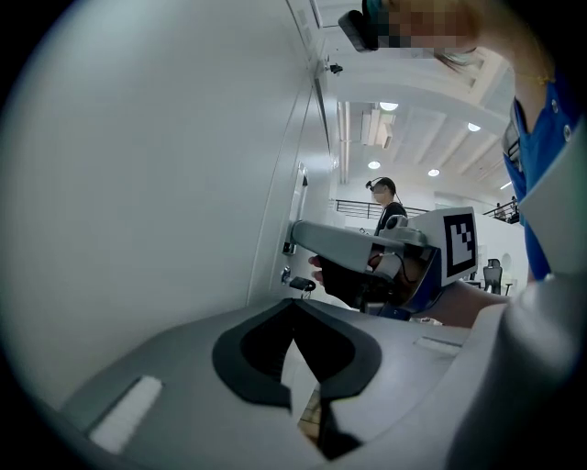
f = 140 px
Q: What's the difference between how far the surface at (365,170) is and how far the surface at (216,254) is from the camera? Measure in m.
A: 5.064
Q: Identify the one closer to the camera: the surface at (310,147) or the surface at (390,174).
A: surface at (310,147)
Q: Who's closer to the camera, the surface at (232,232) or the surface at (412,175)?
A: surface at (232,232)
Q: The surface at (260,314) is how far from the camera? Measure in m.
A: 0.077
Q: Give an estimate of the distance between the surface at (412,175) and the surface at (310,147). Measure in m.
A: 6.862
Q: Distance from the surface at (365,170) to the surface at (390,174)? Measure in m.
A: 1.066
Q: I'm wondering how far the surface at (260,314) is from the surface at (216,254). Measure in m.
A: 0.046
